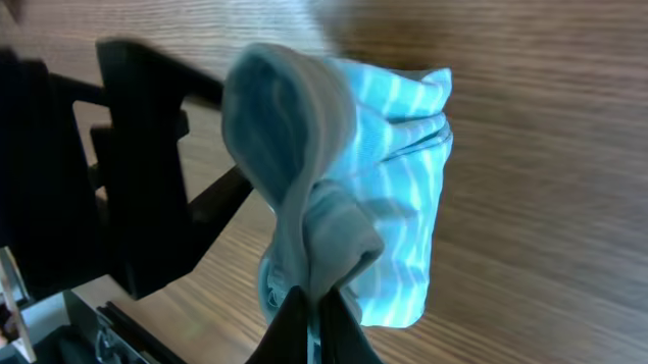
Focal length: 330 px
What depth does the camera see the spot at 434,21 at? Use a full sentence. Looking through the camera, the spot at 434,21 is about 14.8 centimeters away.
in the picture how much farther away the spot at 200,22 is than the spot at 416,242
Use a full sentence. In this image, the spot at 200,22 is behind the spot at 416,242 by roughly 6.7 centimeters.
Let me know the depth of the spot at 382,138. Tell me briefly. The depth at the spot at 382,138 is 13.9 centimeters.
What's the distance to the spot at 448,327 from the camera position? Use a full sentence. Looking through the camera, the spot at 448,327 is about 18.8 centimeters away.
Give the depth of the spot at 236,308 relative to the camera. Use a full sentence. Relative to the camera, the spot at 236,308 sits at a depth of 30.1 centimeters.
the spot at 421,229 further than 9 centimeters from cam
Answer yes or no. Yes.
